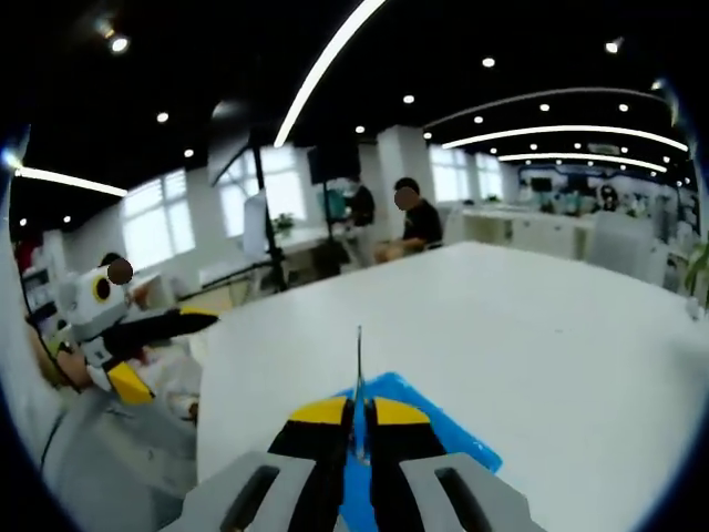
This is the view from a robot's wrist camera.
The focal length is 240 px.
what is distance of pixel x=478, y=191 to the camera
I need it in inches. 198.6 in
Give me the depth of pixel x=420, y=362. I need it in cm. 33.9 cm
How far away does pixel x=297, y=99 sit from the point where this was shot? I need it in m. 1.995 m
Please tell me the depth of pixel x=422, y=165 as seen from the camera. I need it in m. 3.641 m
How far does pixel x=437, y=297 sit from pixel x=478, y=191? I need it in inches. 228.7 in
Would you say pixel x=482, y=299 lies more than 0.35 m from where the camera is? yes
